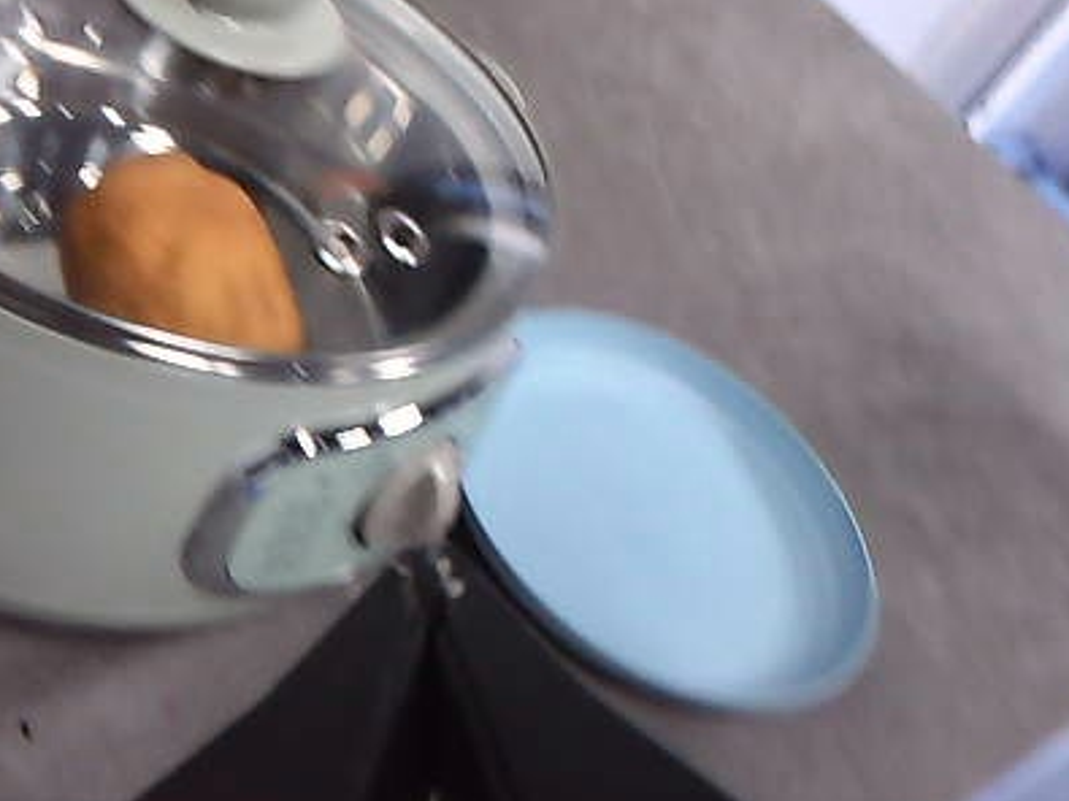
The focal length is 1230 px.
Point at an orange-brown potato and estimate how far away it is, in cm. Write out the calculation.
Location: (166, 244)
Endpoints: (66, 213), (286, 272)
Apparent size = sqrt((286 - 66)**2 + (272 - 213)**2) = 228 px
Physical size ~ 7.2 cm
Distance from the camera = focal length * physical size / apparent size = 1230 * 7.2 / 228 = 38.8 cm
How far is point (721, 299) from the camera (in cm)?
67.9
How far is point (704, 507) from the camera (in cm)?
53.4
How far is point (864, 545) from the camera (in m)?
0.532
